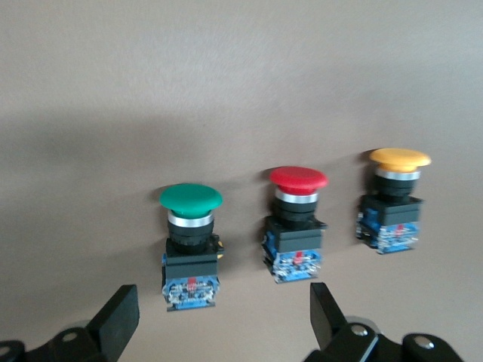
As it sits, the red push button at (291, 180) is 3.4 centimetres tall.
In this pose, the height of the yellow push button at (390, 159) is 3.1 centimetres.
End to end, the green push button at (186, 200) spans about 3.7 centimetres.
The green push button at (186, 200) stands 3.0 centimetres high.
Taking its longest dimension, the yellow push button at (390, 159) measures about 3.9 centimetres.
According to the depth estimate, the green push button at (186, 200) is 17.4 centimetres from the camera.
